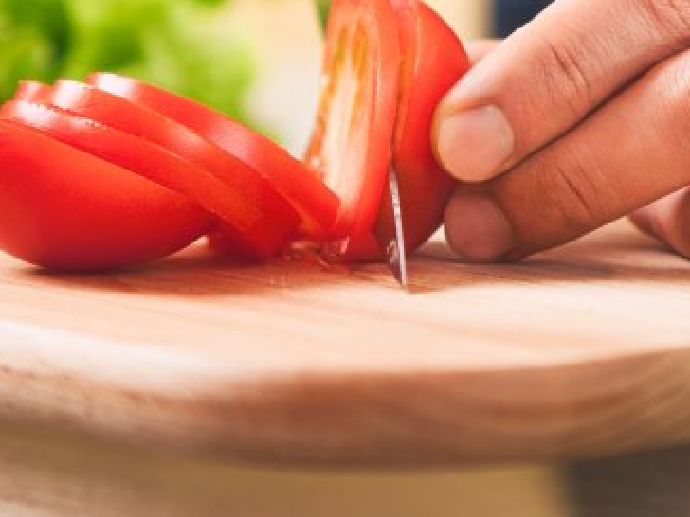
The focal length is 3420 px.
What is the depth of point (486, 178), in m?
0.678
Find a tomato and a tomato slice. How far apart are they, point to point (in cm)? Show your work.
Tomato: at (215, 156), depth ≈ 67.5 cm
Tomato slice: at (173, 173), depth ≈ 67.2 cm
Gap across the image ≈ 0.9 cm
Depth gap = 67.5 − 67.2 = 0.3 cm
Total distance = √(gap across the image² + depth gap²) = √(0.9² + 0.3²) = 0.9 cm
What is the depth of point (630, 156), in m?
0.664
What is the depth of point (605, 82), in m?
0.667
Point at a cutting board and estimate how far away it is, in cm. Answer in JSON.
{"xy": [205, 330], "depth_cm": 60.5}
